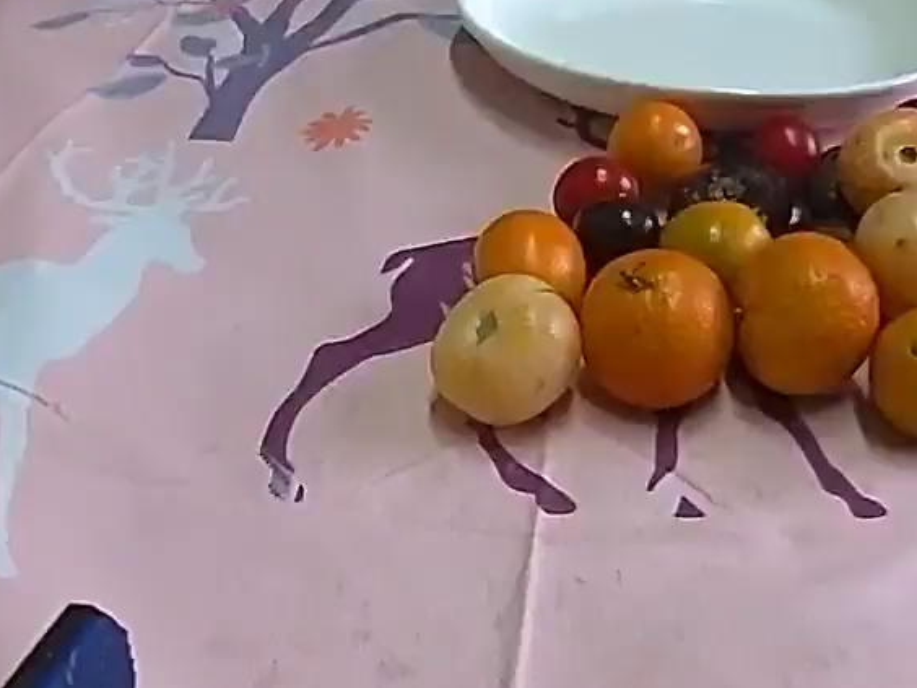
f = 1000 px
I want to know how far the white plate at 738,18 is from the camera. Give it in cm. approximately 50.3 cm
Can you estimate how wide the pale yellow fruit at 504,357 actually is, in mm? approximately 43 mm
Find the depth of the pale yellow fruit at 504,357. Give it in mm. approximately 277 mm
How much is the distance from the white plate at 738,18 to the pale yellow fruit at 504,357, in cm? approximately 30.8 cm
